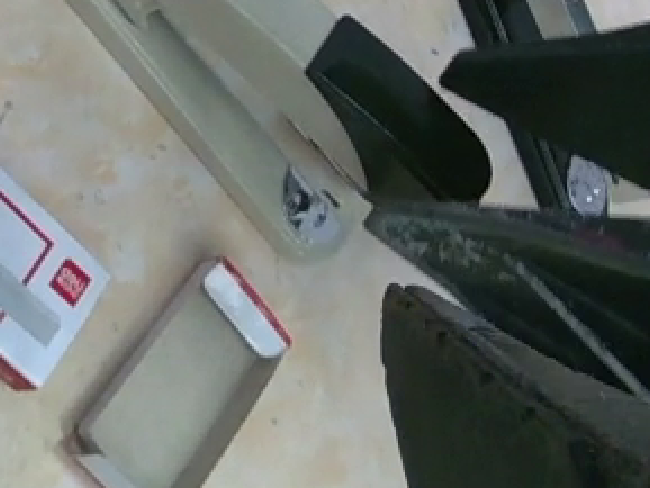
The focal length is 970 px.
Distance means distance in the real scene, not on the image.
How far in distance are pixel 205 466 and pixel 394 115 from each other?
0.114 meters

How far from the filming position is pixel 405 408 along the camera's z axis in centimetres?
14.6

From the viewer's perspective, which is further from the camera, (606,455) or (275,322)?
(275,322)

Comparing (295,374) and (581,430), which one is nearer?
(581,430)

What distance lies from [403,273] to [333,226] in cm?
4.1

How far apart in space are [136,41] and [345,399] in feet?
0.463

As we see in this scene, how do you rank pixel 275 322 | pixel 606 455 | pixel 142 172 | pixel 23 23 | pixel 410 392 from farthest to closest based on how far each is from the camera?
1. pixel 275 322
2. pixel 142 172
3. pixel 23 23
4. pixel 410 392
5. pixel 606 455

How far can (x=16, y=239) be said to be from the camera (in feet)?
0.795

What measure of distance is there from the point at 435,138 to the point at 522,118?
0.096 feet

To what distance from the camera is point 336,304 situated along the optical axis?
0.342 m

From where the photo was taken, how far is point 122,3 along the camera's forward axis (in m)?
0.273

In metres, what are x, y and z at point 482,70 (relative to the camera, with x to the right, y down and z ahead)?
(0.043, -0.049, 0.288)

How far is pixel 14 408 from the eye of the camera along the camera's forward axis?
0.825 ft

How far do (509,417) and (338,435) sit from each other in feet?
0.759

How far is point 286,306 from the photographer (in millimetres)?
326

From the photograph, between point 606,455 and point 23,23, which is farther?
point 23,23

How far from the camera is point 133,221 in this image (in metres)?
0.284

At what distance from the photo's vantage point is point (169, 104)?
29.1cm

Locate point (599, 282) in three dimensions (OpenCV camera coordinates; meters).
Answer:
(0.059, 0.008, 0.236)

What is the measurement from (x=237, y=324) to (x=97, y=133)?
7.4cm

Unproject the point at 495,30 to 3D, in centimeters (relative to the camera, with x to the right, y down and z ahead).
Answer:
(6.6, -8.5, 40.7)

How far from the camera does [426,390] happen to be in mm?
137

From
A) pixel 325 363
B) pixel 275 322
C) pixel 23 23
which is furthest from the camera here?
pixel 325 363
